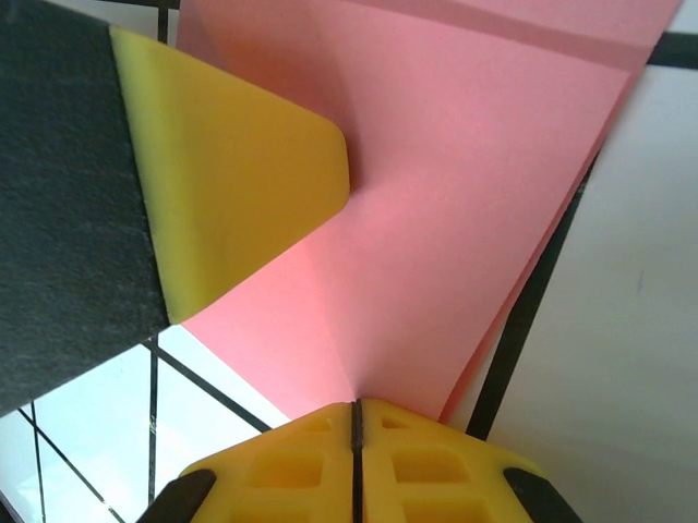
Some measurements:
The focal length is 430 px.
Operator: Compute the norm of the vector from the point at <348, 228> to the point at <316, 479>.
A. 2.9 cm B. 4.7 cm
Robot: B.
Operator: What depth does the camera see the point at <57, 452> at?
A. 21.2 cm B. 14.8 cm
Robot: A.
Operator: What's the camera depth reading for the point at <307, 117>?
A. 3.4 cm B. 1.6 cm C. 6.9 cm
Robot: C.
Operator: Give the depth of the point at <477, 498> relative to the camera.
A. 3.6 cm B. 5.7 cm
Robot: B.
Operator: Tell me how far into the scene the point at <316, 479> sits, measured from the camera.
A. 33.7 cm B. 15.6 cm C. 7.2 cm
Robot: C.
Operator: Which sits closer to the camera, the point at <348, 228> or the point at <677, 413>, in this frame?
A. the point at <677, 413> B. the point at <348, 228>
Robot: A.
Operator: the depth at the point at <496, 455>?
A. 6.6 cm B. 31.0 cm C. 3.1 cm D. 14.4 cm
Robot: A.
